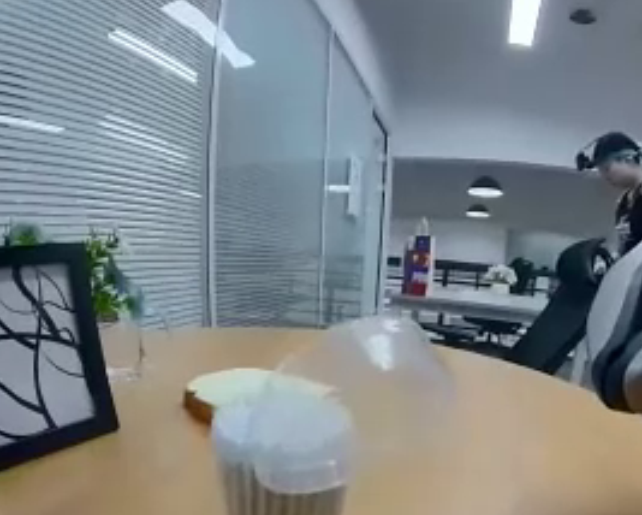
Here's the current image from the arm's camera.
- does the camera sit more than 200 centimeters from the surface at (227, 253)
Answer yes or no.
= no
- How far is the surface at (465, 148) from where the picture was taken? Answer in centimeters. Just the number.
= 397.0
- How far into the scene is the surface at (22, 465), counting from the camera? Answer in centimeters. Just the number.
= 18.3
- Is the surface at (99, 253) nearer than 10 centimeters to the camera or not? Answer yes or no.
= no
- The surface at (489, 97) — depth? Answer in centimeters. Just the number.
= 383.3
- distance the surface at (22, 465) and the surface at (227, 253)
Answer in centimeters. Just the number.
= 115.3
